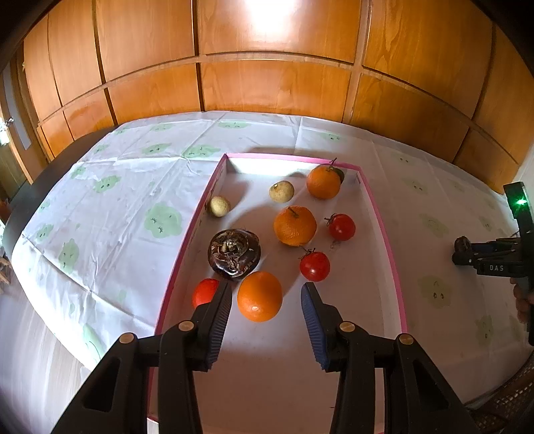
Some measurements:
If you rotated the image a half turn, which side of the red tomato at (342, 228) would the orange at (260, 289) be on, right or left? right
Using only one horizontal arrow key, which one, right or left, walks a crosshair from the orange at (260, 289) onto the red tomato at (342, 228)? right
